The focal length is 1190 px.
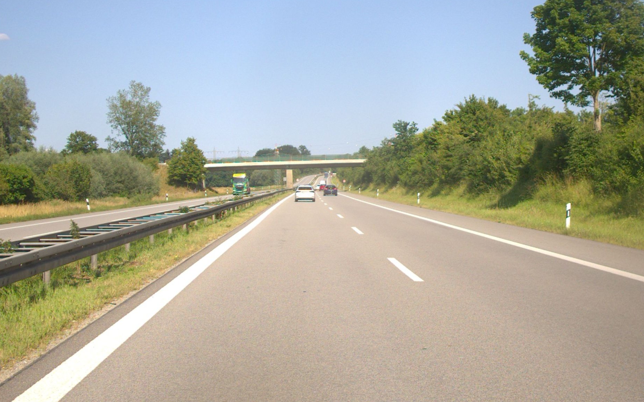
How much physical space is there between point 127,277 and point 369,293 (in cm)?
401

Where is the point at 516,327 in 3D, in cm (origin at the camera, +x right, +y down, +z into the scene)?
(207, 134, 1270)

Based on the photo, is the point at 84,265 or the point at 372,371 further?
the point at 84,265

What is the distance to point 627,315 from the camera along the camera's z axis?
1394cm

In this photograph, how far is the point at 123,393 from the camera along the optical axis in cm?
865

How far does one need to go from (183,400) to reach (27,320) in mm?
4725

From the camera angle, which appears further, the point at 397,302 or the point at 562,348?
the point at 397,302

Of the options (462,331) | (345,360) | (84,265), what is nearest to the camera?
(345,360)

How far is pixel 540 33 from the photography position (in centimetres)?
5526

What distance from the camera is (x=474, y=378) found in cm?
935

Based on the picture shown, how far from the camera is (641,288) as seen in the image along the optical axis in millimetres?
17689

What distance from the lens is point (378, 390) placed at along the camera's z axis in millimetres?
8789

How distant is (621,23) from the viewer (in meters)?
52.4

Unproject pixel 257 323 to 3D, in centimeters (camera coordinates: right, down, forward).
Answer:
(-70, 132, 1289)

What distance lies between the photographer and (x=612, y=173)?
50104 mm

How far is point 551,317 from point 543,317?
0.14 meters

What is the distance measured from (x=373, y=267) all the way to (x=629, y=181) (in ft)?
92.7

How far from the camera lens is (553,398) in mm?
8525

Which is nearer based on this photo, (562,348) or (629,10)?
(562,348)

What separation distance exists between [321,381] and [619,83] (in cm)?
4964

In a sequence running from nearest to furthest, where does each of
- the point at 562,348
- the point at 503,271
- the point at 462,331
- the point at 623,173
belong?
the point at 562,348
the point at 462,331
the point at 503,271
the point at 623,173

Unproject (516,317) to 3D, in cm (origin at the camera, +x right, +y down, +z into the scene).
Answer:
(222, 132, 1365)

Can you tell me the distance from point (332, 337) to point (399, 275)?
7777 millimetres
